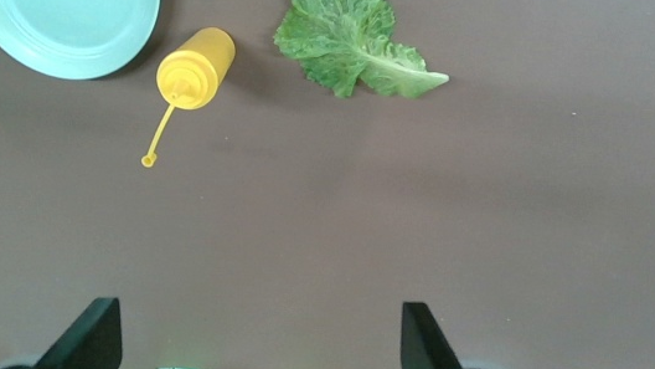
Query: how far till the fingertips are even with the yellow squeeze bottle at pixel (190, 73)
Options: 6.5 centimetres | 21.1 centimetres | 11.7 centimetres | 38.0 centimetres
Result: 21.1 centimetres
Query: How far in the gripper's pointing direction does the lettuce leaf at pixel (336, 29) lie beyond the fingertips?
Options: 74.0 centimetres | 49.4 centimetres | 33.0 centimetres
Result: 33.0 centimetres
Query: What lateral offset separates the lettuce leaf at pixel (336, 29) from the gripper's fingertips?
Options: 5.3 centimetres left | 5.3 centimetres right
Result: 5.3 centimetres right
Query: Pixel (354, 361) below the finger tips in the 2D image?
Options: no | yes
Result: yes
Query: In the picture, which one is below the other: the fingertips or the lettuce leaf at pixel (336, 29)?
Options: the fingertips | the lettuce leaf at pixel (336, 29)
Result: the fingertips
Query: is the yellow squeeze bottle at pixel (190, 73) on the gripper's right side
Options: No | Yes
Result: No
